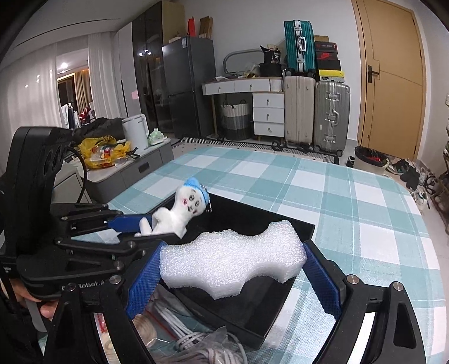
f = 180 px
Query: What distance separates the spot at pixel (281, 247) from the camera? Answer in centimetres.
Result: 10.3
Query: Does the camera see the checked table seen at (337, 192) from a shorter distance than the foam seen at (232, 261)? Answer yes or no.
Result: No
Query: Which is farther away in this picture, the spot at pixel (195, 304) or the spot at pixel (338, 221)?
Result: spot at pixel (338, 221)
